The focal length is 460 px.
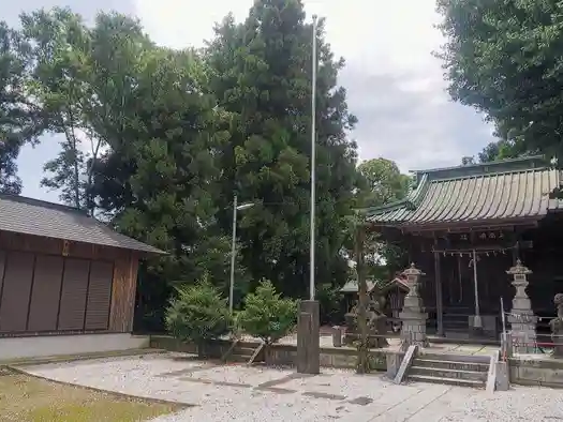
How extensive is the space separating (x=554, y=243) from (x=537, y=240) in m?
0.48

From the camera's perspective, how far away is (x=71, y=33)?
68.7 ft

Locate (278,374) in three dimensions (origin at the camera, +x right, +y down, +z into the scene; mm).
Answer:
(-74, 3838, 10884)

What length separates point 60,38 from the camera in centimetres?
2214

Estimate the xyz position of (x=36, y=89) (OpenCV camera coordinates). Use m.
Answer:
(-11.22, -5.59, 21.40)

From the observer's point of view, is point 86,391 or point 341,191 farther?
point 341,191

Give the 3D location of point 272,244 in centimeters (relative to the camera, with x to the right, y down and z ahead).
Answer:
(-35, 140, 1918)

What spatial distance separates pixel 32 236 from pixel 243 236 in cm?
911

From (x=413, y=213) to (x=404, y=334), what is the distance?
509cm

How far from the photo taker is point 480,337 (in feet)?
45.3

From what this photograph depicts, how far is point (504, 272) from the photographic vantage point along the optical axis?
48.3 ft

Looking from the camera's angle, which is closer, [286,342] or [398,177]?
[286,342]

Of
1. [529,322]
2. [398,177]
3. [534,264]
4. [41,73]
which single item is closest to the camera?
[529,322]

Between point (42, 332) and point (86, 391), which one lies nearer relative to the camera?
point (86, 391)

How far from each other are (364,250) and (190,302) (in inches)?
201

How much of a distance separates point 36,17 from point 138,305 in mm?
15275

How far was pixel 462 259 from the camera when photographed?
50.3ft

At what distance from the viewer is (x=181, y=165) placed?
1876 cm

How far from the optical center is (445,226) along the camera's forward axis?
13863 mm

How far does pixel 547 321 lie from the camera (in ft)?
45.6

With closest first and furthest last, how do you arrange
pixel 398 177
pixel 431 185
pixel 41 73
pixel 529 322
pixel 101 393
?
pixel 101 393 < pixel 529 322 < pixel 431 185 < pixel 41 73 < pixel 398 177

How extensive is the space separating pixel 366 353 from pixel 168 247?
8.95m

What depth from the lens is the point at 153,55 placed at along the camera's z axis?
19510mm
